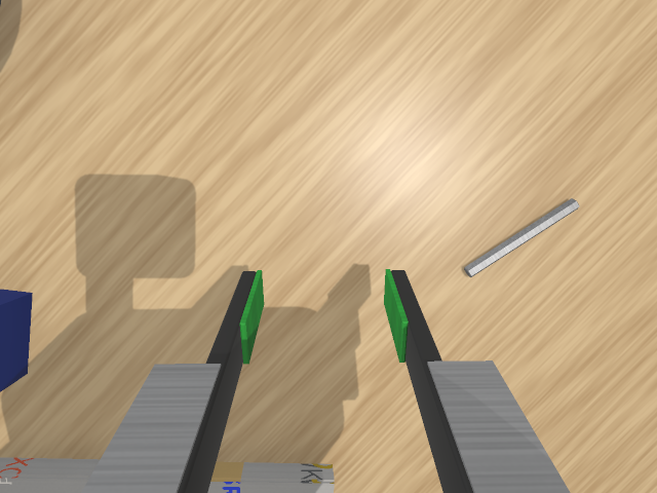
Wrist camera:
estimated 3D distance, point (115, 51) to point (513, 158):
6.2 inches
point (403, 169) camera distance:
6.8 inches
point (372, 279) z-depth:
7.0 inches
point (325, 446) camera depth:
7.3 inches
